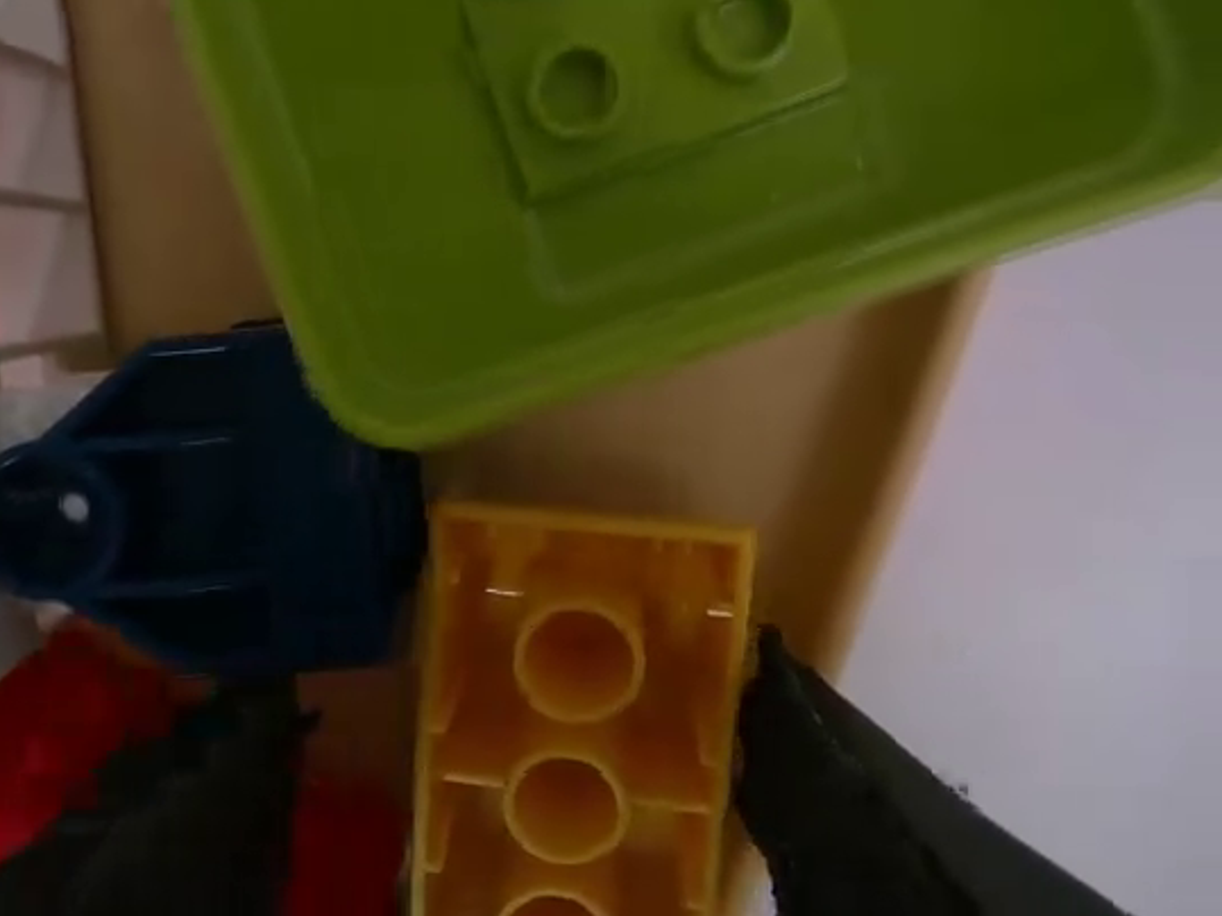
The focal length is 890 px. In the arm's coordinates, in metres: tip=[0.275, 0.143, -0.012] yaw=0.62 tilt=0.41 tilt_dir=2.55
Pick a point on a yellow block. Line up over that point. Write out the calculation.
Yellow block: pixel (574, 733)
Where the gripper would land: (520, 703)
Gap right in the picture ≈ 0.006 m
Gap up in the picture ≈ 0.000 m
Picture right, in the arm's axes = (cos(yaw), sin(yaw)) = (cos(0.62), sin(0.62)) = (0.814, 0.581)
Picture up, in the arm's axes = (-sin(yaw), cos(yaw)) = (-0.581, 0.814)
Move = gap right · picture right + gap up · picture up = 0.006 · (0.814, 0.581) + 0.000 · (-0.581, 0.814) = (0.005, 0.003) m
Goal = tip + move = (0.275, 0.143) + (0.005, 0.003) = (0.280, 0.146) m
Distance to move = √(0.005² + 0.003²) = 0.006 m
Lined up to begin with (within 0.02 m)? 0.006 < 0.02, so yes
